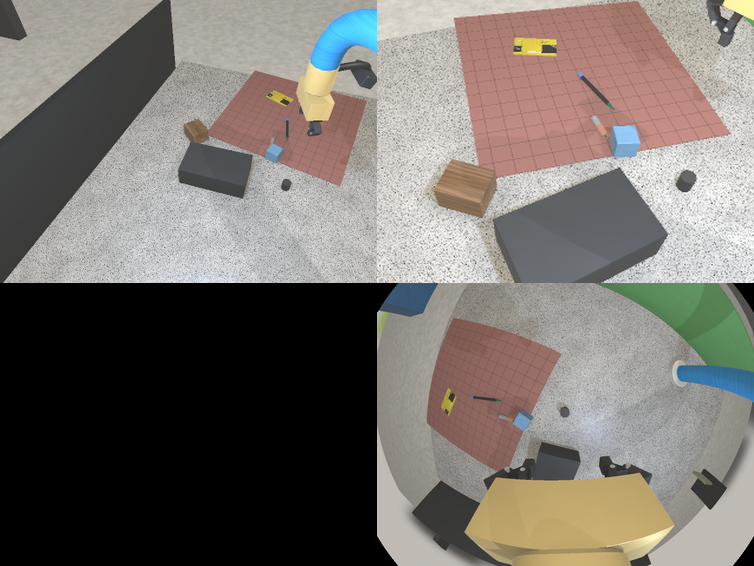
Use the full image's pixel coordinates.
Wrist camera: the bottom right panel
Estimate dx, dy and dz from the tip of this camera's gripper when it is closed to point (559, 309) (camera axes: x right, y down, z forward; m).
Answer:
(-0.017, -0.346, 0.147)

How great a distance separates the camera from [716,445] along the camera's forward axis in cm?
116.7

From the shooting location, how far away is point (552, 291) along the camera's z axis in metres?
0.254

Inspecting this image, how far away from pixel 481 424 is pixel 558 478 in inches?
11.16

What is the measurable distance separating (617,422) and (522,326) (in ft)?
1.246

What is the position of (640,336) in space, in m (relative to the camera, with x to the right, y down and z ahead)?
(0.218, -0.255, 0.296)

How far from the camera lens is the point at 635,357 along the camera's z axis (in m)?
0.316

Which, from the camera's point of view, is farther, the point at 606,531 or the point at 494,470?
the point at 494,470

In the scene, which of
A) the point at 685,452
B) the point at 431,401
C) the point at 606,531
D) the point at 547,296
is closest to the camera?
the point at 606,531

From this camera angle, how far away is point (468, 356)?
0.992 ft

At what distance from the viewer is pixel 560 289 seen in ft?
0.828

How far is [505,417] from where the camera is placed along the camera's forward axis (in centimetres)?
35.3

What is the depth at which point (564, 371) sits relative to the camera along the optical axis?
331 millimetres

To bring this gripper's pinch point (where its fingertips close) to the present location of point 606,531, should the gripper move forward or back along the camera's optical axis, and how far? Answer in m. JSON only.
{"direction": "back", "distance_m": 0.088}

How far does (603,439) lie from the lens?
0.389 metres

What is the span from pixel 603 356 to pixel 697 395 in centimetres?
42.2

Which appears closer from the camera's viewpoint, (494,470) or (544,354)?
(544,354)

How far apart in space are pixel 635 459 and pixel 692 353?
0.462 m

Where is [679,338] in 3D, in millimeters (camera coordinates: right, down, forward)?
(394, -296, 285)

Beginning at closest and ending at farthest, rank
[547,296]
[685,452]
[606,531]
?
[606,531] < [547,296] < [685,452]

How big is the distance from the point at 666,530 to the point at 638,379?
0.385 metres

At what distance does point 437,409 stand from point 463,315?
346 mm

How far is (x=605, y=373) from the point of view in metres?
0.332

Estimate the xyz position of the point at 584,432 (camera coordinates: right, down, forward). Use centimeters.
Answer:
(5.4, 2.1, 38.0)

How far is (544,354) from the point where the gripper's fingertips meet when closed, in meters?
0.290

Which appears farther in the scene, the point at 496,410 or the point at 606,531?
the point at 496,410

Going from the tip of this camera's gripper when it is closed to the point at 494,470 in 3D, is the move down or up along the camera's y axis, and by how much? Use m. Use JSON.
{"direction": "down", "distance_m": 0.127}
